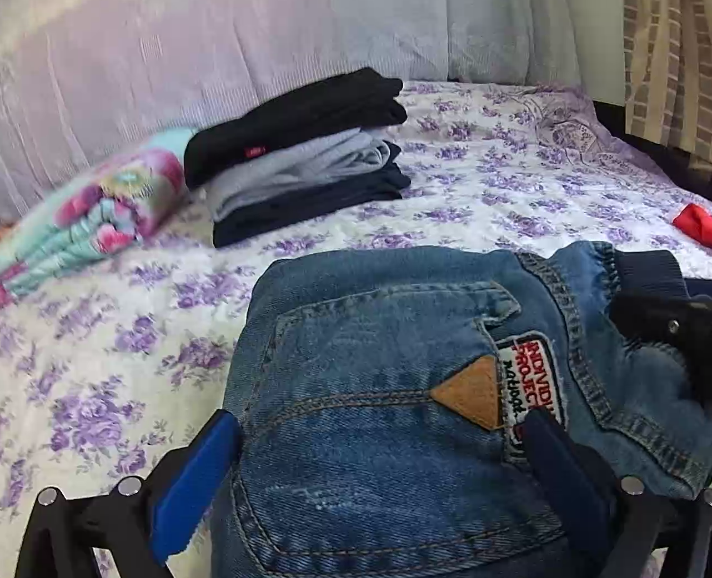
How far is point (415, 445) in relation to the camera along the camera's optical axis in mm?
90

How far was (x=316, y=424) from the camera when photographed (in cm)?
9.5

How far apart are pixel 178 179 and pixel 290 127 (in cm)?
26.7

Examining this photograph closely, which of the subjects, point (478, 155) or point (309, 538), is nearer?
point (309, 538)

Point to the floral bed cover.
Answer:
[79, 388]

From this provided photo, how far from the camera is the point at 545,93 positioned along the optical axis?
702mm

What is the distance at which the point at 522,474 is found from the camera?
0.08 metres

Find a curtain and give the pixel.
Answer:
(685, 55)

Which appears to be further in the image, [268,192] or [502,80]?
[502,80]

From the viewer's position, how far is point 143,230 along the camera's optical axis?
40.0cm

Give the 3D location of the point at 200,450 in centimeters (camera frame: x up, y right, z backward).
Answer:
(-4.3, -4.4, -8.1)

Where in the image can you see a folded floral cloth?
(90, 222)

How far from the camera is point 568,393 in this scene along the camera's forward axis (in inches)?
3.86

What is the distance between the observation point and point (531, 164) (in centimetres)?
58.1

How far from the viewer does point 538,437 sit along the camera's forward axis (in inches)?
3.37

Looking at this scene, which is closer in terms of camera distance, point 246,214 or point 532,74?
point 246,214

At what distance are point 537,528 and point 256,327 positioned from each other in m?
0.13

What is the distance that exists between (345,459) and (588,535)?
0.237 feet

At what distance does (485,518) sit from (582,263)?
12.3cm

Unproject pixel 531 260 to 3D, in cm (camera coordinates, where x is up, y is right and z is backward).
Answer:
(1.5, 8.0, -14.1)
